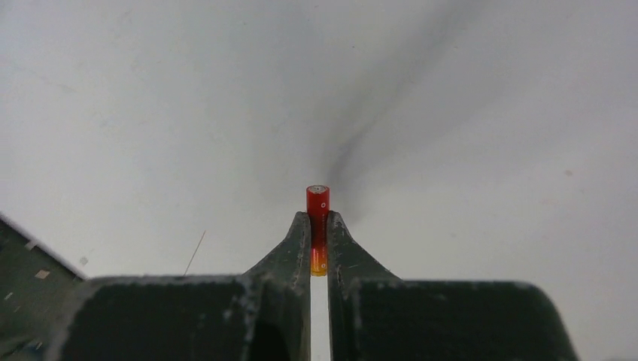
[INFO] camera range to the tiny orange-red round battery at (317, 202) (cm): 13.5
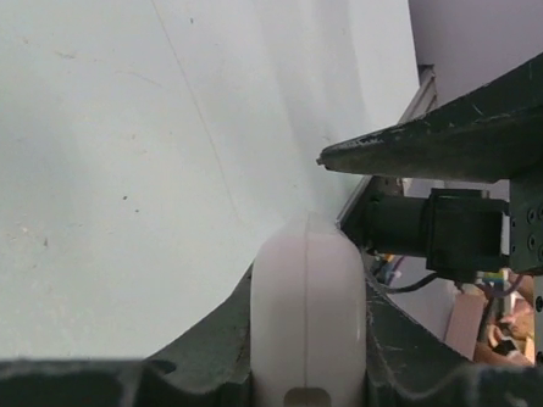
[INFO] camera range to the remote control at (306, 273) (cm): 8.0
